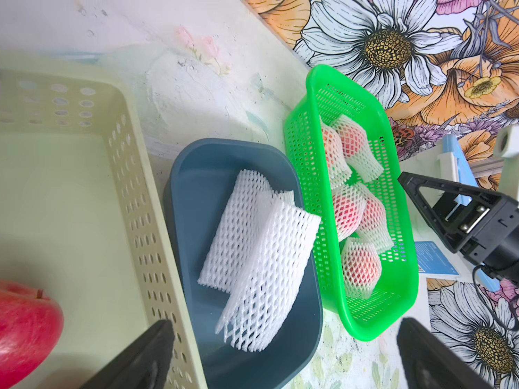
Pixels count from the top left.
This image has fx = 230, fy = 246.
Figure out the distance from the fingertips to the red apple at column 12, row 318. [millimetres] 167 mm
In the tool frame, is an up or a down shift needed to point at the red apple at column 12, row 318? down
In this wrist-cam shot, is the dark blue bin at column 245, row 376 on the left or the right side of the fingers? left
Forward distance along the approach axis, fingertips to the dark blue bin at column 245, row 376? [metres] 0.082 m
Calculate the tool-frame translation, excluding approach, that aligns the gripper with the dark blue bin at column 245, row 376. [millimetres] 46 mm left; 183 mm down
